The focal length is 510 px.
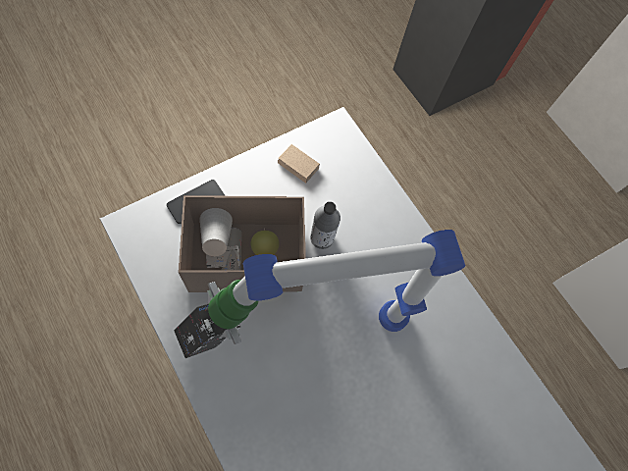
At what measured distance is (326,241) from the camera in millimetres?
1387

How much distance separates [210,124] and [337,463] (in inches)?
71.37

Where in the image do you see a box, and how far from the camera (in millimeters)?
(298, 163), 1499 millimeters

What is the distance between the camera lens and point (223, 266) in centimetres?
133.6

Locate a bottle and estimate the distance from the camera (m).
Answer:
(325, 226), 1.301 m

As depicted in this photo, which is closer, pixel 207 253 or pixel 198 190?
pixel 207 253

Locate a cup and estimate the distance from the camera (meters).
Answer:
(215,231), 1.271 meters

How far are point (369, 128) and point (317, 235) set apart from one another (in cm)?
140.1

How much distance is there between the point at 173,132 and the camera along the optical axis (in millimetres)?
2516

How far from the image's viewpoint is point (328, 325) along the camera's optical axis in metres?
1.35

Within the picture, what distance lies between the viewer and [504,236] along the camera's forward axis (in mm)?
2451

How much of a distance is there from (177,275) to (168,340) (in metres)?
0.17

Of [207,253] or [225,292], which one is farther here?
[207,253]

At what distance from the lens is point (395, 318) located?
129.9 cm

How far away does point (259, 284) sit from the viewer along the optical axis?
0.86 m

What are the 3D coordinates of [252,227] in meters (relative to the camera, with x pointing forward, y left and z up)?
(1.440, 0.172, 0.023)

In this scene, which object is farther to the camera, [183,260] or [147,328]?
[147,328]

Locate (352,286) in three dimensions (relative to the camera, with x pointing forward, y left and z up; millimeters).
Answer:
(1402, -106, -138)

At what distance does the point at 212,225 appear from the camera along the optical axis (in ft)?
4.21

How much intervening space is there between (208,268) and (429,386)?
65.5 centimetres
